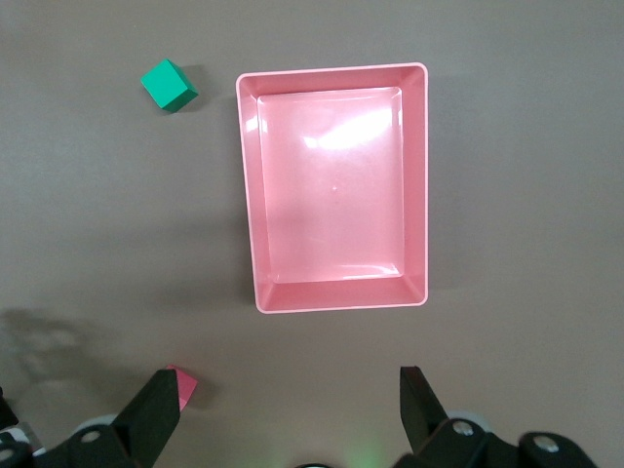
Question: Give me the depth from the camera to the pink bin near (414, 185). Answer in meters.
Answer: 0.543 m

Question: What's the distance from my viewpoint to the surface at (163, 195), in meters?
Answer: 0.601 m

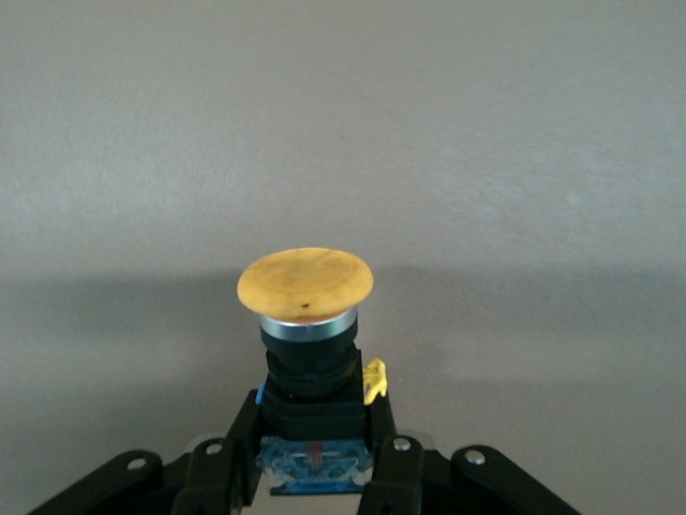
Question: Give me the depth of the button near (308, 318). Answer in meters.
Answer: 0.114 m

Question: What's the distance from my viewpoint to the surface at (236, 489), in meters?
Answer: 0.109 m

